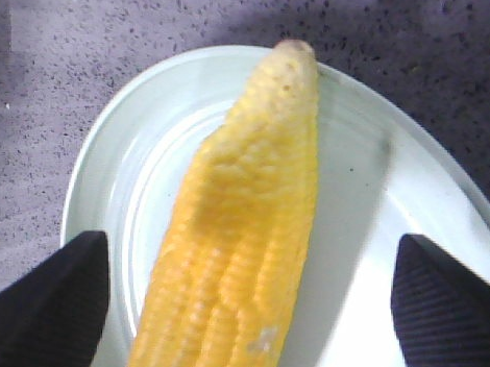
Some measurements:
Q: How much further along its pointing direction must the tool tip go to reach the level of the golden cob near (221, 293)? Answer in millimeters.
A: Approx. 13 mm.
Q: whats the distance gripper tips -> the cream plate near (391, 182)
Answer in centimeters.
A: About 5.3 cm from the cream plate near (391, 182).
